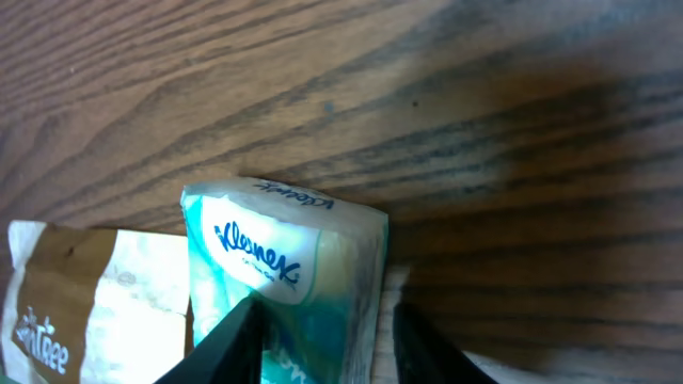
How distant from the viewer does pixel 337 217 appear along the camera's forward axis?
3.26 inches

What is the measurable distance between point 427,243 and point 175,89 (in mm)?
97

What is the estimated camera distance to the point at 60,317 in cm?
14.2

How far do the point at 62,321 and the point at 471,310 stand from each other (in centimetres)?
15.8

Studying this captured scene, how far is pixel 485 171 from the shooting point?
0.261ft

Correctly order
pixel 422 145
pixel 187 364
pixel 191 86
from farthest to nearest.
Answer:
pixel 191 86 → pixel 422 145 → pixel 187 364

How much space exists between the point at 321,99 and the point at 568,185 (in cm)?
6.2

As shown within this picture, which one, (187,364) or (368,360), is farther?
(368,360)

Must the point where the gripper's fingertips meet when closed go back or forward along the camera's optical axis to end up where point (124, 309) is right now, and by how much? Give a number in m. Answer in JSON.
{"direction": "forward", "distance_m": 0.034}

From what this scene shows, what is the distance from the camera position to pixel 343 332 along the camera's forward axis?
0.078 meters

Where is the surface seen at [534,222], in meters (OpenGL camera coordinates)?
(0.044, -0.007, -0.077)

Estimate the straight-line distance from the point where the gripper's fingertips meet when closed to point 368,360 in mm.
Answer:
16

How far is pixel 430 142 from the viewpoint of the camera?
0.275 feet

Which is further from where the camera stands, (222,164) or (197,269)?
(222,164)

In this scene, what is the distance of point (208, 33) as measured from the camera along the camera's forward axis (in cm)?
10.6

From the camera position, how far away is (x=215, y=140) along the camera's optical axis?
0.115 meters

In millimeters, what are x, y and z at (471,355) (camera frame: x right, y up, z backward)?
(35, -44, -90)

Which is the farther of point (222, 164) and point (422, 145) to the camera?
point (222, 164)

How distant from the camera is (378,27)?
0.083 metres

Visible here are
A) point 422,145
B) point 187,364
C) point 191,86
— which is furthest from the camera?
point 191,86

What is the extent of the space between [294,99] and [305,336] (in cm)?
6.2

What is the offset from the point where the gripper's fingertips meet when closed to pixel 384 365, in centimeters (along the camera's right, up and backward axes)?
(1.4, -1.8, -1.0)

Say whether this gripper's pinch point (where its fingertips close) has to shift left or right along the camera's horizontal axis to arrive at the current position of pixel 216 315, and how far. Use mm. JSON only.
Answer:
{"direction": "left", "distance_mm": 33}

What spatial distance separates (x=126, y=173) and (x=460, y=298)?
0.133 m

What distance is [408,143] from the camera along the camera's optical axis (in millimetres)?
86

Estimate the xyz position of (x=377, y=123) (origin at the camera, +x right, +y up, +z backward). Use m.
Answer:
(0.010, 0.017, -0.089)
